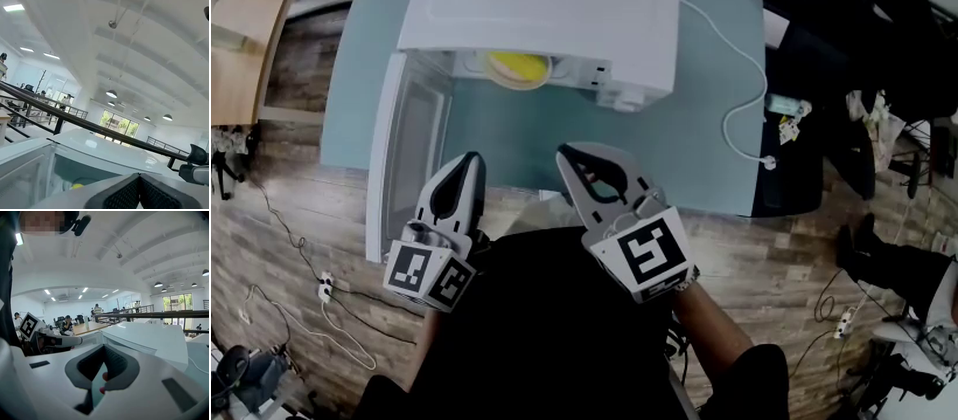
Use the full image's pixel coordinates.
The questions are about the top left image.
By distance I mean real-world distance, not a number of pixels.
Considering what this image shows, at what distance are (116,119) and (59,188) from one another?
5926 millimetres

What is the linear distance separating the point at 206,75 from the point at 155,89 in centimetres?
260.5

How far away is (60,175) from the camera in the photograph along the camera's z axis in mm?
349

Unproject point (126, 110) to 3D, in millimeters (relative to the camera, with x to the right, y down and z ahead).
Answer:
(1380, 323, 6142)

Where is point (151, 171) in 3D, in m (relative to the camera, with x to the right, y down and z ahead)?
(0.129, 0.198, 0.221)

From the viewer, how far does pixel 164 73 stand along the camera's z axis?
143.31 inches

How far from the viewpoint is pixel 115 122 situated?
6079 millimetres

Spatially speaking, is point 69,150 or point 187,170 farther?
point 187,170

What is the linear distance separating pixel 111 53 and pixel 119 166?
4619 mm

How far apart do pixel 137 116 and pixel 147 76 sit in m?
2.646

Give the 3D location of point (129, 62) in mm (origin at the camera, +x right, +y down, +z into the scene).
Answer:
(979, -1848, 4190)

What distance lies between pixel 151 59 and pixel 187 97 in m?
2.806

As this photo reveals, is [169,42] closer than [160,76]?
Yes

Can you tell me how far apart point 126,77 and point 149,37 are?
8.373 ft

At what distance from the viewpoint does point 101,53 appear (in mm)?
4463

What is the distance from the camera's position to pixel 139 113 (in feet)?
19.616

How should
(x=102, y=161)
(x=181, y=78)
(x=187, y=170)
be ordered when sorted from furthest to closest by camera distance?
(x=181, y=78) → (x=187, y=170) → (x=102, y=161)

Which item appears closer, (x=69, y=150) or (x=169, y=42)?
(x=69, y=150)

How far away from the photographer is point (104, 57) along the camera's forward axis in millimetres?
4675

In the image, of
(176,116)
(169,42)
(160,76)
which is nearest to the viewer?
(169,42)

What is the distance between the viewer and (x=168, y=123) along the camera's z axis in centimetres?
528.2

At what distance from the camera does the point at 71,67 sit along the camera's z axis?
3584 millimetres

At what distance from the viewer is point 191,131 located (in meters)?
4.178
